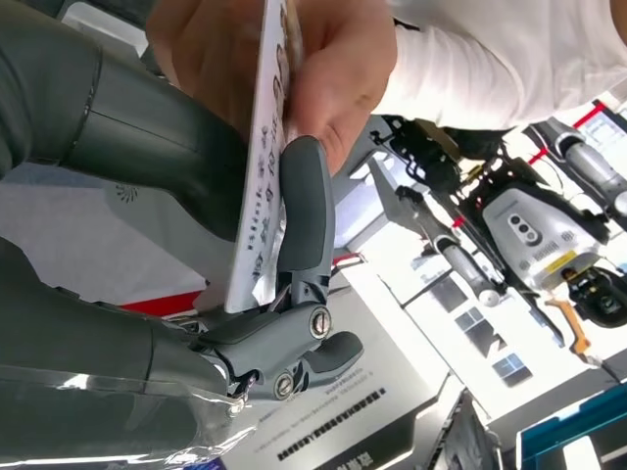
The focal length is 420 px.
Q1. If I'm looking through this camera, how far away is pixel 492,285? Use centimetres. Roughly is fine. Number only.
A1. 178

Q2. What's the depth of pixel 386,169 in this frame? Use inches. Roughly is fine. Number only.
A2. 143

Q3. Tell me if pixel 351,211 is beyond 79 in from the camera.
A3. Yes.

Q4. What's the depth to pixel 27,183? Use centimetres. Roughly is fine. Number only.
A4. 149

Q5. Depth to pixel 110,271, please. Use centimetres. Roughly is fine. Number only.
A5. 232

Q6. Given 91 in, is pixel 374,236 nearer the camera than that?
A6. No.

